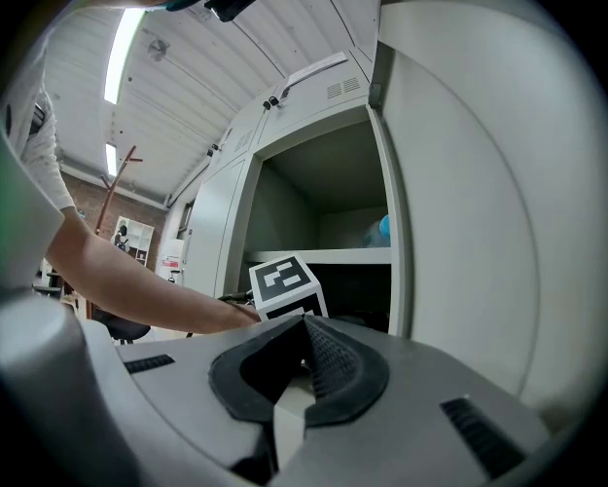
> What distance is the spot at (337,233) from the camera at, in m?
Approximately 0.592 m.
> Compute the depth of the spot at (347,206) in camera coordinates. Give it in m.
Approximately 0.553 m.
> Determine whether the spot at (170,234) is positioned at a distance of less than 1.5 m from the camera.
No.
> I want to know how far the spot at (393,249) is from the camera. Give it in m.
Approximately 0.115 m.
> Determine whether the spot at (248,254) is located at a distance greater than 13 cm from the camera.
Yes.
